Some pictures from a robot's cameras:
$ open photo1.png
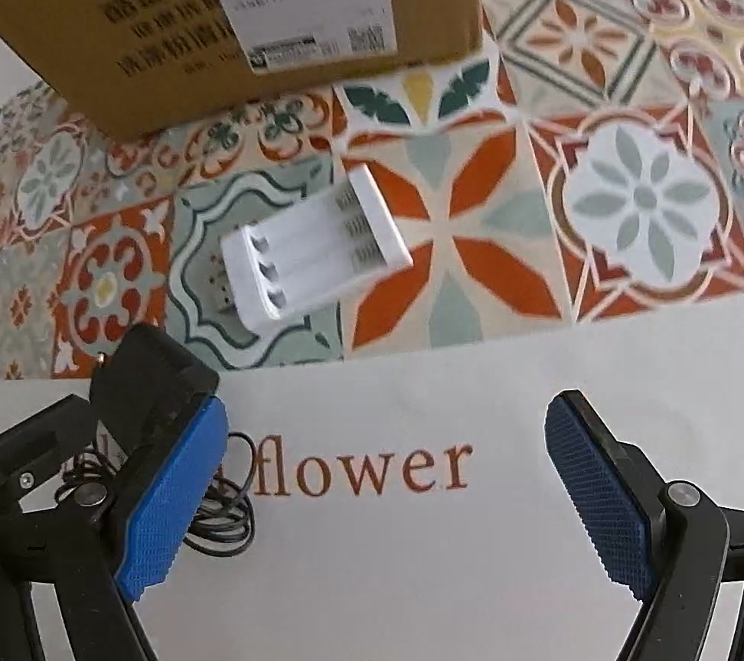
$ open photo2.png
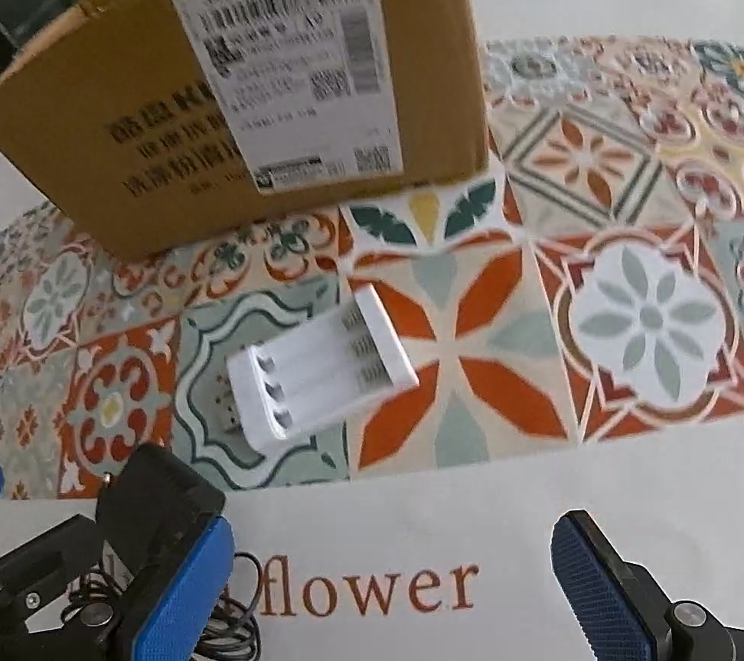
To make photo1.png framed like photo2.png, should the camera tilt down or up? up
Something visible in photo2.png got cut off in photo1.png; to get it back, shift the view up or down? up
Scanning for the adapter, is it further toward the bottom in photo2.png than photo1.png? yes
